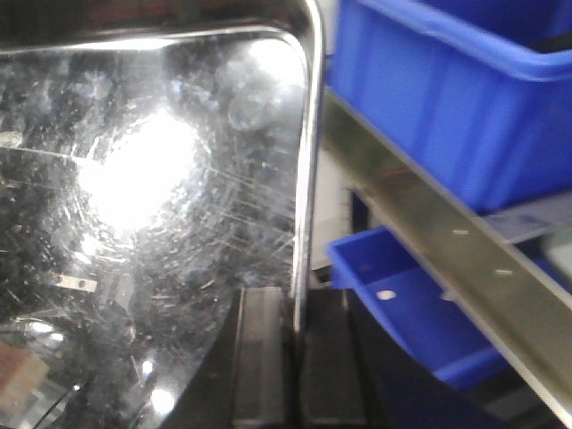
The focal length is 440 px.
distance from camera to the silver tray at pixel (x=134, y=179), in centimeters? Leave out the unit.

16.9

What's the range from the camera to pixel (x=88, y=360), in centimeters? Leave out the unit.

16.8

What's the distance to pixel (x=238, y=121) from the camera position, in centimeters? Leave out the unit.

16.4

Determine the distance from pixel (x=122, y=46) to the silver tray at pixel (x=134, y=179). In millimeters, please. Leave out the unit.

55

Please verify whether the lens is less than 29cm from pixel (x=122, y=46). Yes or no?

Yes.

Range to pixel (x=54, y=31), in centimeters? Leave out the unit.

17.6

